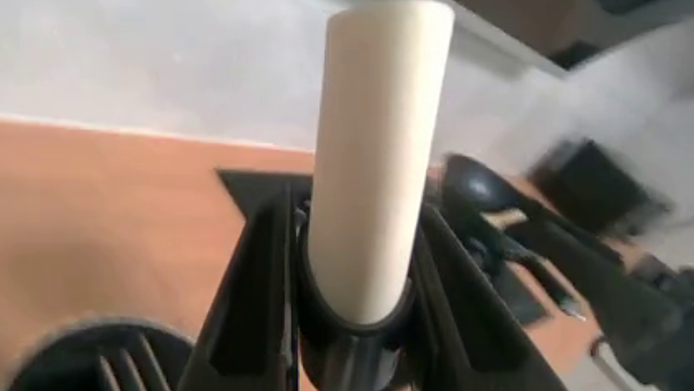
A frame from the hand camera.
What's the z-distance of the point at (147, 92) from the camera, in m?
About 0.764 meters from the camera.
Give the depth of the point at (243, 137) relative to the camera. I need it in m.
0.950 meters.
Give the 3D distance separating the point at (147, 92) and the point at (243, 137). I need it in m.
Around 0.218 meters.
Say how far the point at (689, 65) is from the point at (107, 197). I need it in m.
They're about 1.773 meters apart.
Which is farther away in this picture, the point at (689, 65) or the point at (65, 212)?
The point at (689, 65), it's more distant.
